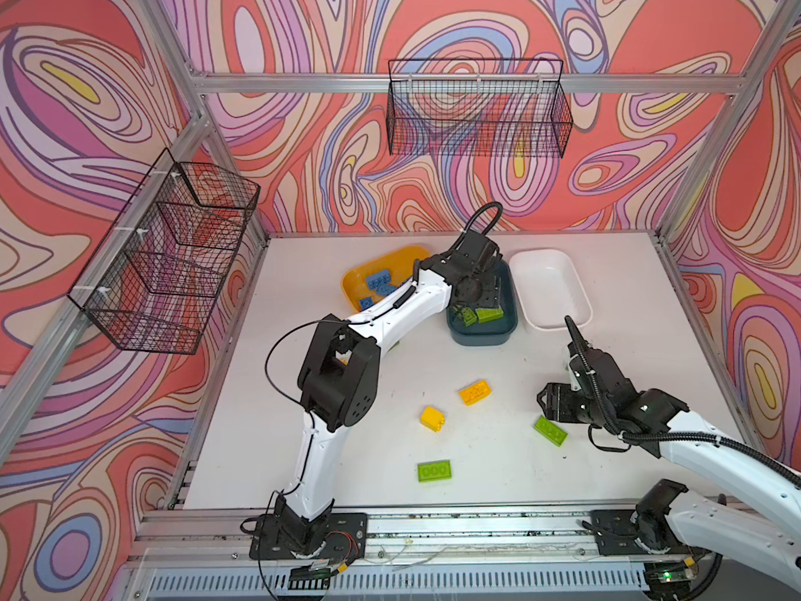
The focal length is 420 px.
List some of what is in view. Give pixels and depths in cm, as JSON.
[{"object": "orange yellow lego", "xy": [470, 395], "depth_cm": 91.6}]
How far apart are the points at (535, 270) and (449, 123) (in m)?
0.442
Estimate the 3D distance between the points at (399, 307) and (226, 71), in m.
0.718
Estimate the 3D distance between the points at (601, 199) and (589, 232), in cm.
11.9
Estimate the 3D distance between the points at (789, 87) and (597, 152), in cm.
39.1
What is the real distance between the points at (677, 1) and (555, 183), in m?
0.469
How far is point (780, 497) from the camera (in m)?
0.453
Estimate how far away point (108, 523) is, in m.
0.688
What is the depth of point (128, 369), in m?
0.750
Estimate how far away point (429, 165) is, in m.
1.128
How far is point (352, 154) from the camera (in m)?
1.091
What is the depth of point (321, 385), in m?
0.547
